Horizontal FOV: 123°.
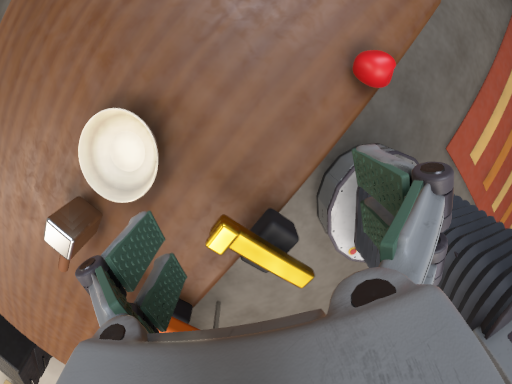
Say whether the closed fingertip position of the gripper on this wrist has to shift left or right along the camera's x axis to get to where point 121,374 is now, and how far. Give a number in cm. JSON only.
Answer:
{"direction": "left", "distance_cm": 2.6}

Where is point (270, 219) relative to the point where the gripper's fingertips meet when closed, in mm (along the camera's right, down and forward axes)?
(20, 26, 237)

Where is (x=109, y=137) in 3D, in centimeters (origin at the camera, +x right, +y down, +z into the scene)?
(-24.7, -9.2, 34.3)

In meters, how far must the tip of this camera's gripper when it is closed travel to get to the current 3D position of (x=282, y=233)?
0.240

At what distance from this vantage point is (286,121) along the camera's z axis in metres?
0.359

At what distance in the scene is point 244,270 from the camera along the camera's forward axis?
1.415 m

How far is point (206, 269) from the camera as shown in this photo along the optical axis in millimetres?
454

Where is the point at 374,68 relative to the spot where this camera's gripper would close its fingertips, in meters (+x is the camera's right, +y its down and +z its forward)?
(0.168, -0.193, 0.153)

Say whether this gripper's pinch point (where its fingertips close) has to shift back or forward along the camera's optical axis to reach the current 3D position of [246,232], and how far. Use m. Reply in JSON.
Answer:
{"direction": "forward", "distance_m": 0.201}

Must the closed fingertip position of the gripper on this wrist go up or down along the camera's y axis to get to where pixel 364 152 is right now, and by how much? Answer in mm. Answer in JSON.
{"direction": "up", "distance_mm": 35}

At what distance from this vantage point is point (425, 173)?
64 millimetres

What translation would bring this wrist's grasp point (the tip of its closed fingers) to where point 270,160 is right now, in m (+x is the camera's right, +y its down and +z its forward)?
(0.021, -0.067, 0.252)

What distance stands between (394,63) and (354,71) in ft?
0.215

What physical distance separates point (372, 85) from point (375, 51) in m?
0.054

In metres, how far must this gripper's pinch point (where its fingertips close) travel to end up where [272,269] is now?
0.240

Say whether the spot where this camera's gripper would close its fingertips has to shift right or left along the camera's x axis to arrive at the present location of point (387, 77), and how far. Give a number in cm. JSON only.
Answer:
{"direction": "right", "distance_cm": 19.1}

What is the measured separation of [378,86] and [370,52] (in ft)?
0.177

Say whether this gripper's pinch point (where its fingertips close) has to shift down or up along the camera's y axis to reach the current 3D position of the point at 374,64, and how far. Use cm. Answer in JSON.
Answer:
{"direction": "up", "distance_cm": 19.9}

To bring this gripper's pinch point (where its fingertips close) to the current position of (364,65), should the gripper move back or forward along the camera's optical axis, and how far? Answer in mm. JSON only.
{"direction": "forward", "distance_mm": 160}

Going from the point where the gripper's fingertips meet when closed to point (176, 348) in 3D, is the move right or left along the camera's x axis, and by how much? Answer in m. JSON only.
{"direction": "left", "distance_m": 0.016}
